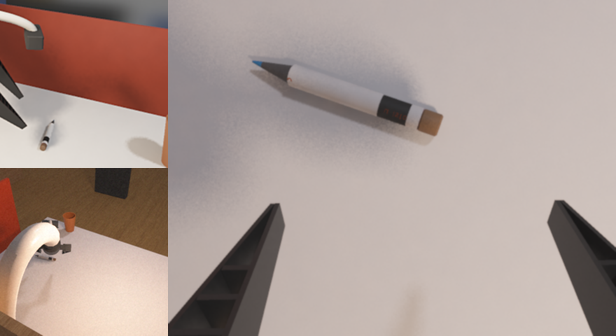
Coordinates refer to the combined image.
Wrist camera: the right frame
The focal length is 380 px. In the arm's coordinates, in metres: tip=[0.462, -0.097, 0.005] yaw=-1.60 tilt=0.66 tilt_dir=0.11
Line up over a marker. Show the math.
Marker: at (356, 97)
Where the gripper would land if lowered straight down: (422, 195)
Gap right in the picture ≈ -0.036 m
Gap up in the picture ≈ 0.057 m
Picture right, in the arm's axes = (cos(yaw), sin(yaw)) = (cos(-1.60), sin(-1.60)) = (-0.029, -1.000)
Picture up, in the arm's axes = (-sin(yaw), cos(yaw)) = (1.000, -0.029)
Move = gap right × picture right + gap up × picture up = -0.036 × (-0.029, -1.000) + 0.057 × (1.000, -0.029) = (0.058, 0.034) m
Target = tip + move = (0.462, -0.097) + (0.058, 0.034) = (0.520, -0.063) m
Distance to move = √(0.058² + 0.034²) = 0.067 m
Lined up already (within 0.02 m)? 0.067 ≥ 0.02, so no
